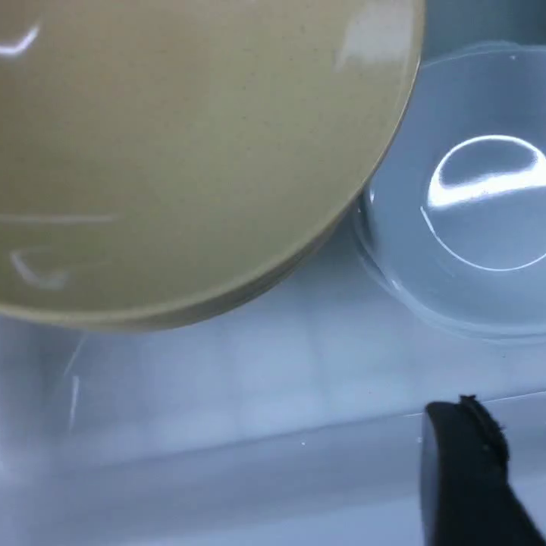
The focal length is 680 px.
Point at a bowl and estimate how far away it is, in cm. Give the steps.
Position in the image: (513, 211)
Endpoints: (511, 45), (511, 338)
Apparent size = 338 - 45 = 293 px
Physical size ≈ 13.0 cm
Depth = focal length * physical size / apparent size = 680 * 13.0 / 293 = 30.2 cm
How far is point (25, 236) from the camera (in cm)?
25.4
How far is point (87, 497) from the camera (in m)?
0.359
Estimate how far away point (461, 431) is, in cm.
10.3
